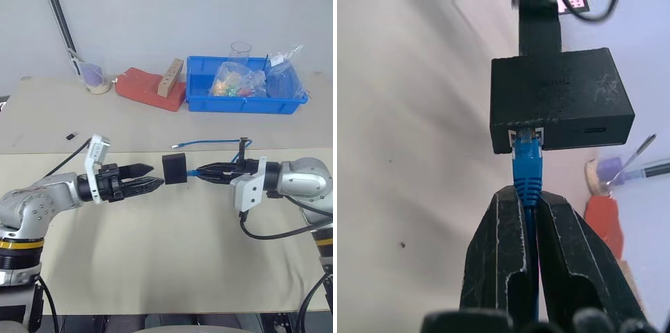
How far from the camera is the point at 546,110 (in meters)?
0.11

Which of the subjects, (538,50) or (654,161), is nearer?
(538,50)

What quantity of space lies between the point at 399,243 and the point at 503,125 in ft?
0.35

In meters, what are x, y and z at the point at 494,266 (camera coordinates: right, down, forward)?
(-0.002, 0.022, 0.060)

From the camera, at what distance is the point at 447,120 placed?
23.0 centimetres

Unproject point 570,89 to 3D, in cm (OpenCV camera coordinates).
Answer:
(2.9, -3.3, 11.7)

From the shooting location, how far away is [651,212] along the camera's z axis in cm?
72.8

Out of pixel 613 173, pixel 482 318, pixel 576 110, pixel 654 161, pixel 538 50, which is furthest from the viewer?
pixel 654 161

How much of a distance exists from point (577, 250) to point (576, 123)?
2.36 inches

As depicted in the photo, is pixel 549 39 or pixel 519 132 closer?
pixel 519 132

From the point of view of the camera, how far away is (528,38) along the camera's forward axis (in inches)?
6.00

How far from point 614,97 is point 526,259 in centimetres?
8.2

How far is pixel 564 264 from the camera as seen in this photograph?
2.41 inches

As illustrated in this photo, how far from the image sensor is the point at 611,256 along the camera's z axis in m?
0.06

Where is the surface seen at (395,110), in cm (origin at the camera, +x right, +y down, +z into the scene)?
(-7.6, -3.9, 19.0)

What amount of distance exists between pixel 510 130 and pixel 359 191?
0.10m

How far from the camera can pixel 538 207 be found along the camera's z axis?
89 millimetres

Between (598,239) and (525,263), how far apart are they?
0.02m

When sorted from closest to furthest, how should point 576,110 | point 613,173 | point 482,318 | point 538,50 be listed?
point 482,318 → point 576,110 → point 538,50 → point 613,173

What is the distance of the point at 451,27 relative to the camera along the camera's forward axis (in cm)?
27.7

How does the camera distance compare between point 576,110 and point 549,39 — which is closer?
point 576,110

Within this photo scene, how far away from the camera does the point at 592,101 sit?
0.11m

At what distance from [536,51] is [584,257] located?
0.12m
